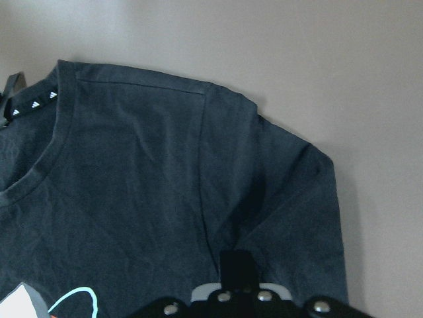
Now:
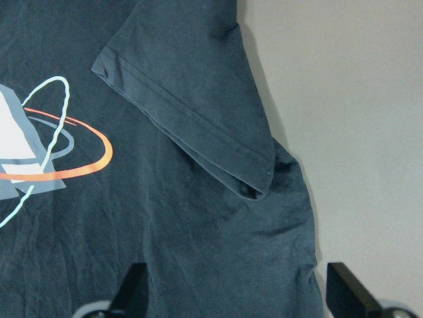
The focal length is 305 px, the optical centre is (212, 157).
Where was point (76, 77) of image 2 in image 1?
[104, 291]
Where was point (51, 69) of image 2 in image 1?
[78, 279]
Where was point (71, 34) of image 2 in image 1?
[99, 243]
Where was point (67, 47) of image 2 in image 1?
[94, 256]
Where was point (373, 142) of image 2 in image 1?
out of view
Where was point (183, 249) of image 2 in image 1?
out of view
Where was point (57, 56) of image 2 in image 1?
[84, 265]
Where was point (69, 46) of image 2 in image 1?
[97, 255]
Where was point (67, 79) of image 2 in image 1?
[95, 292]
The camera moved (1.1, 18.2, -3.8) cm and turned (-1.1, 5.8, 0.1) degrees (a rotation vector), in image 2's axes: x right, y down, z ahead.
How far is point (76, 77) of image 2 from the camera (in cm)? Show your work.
Same point in image 1: (104, 291)
Lens distortion: small
Corrected for the turn = (104, 291) rotated by (1.1, -5.8, -0.1) degrees = (69, 290)
Disparity in y = 290 - 77 = 213 px
Pixels from centre = 290 - 157 = 133 px
Depth = (focal length * move down - pixels from centre * move ahead) / disparity = (305 * 18.2 - 133 * (-3.8)) / 213 = (5551 - (-505.4)) / 213 = 6056.4 / 213 = 28.4 cm
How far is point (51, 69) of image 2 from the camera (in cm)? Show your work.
Same point in image 1: (78, 279)
Lens distortion: small
Corrected for the turn = (78, 279) rotated by (1.1, -5.8, -0.1) degrees = (41, 279)
Disparity in y = 279 - 69 = 210 px
Pixels from centre = 279 - 157 = 122 px
Depth = (focal length * move down - pixels from centre * move ahead) / disparity = (305 * 18.2 - 122 * (-3.8)) / 210 = (5551 - (-463.6)) / 210 = 6014.6 / 210 = 28.6 cm
